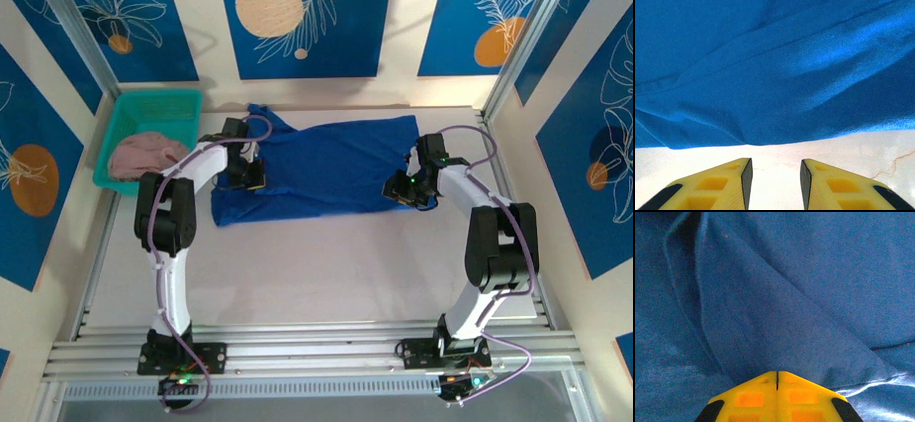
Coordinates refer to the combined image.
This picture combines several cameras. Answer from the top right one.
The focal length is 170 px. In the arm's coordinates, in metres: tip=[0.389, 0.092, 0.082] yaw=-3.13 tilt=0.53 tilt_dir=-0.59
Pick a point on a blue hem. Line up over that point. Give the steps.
Blue hem: pixel (766, 142)
Going straight down, the gripper lands at: (807, 133)
Offset right in the image ≈ -0.039 m
Offset up in the image ≈ -0.015 m
Image right, in the arm's axes = (cos(yaw), sin(yaw)) = (cos(-3.13), sin(-3.13)) = (-1.000, -0.012)
Image up, in the arm's axes = (-sin(yaw), cos(yaw)) = (0.012, -1.000)
Move = offset right · image right + offset up · image up = -0.039 · (-1.000, -0.012) + (-0.015) · (0.012, -1.000) = (0.039, 0.015) m
Goal = tip + move = (0.389, 0.092) + (0.039, 0.015) = (0.428, 0.107) m
Length of the move = √(0.039² + 0.015²) = 0.042 m
Lined up to begin with (within 0.02 m)? 0.042 ≥ 0.02, so no
